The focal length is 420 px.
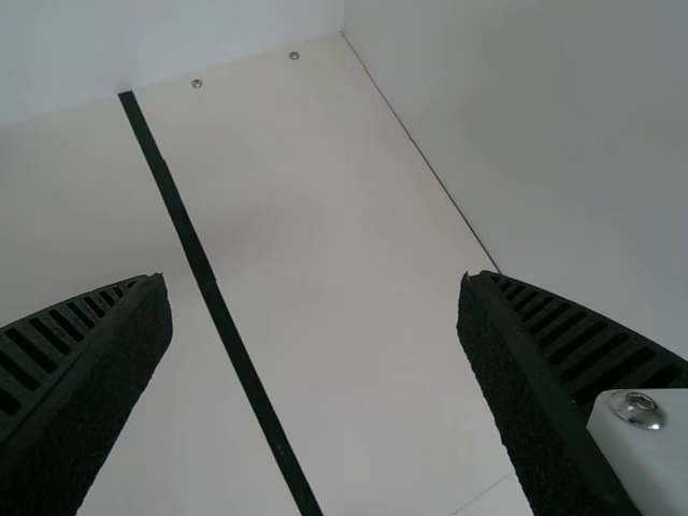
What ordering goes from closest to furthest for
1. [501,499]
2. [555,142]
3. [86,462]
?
[86,462] < [555,142] < [501,499]

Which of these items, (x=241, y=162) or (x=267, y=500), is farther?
(x=241, y=162)

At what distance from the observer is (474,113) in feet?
1.45

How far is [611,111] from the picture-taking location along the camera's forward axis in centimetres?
30.9

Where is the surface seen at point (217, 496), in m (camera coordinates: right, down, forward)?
(-0.116, 0.219, 0.384)

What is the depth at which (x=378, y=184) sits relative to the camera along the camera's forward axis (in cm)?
53.1

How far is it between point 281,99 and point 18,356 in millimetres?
538

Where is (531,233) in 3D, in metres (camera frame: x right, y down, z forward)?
(0.194, -0.024, 0.436)

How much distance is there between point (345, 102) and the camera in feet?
1.88

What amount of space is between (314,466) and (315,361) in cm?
9.9

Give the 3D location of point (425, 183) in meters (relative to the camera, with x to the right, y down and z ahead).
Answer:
(0.103, -0.094, 0.539)

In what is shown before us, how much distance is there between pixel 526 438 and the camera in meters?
0.07

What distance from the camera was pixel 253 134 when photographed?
1.759ft

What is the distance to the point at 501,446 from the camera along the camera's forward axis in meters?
0.43

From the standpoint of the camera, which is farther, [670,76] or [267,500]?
[267,500]

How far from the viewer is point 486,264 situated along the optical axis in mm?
506

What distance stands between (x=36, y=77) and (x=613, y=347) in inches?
23.54

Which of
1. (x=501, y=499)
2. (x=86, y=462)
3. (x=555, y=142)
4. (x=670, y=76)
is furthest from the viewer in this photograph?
(x=501, y=499)

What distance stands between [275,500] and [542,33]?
1.521 feet

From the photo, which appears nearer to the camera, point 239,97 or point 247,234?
point 247,234

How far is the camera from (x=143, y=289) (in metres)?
0.10

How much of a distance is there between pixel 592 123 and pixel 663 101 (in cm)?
5.4

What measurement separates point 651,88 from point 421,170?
288mm
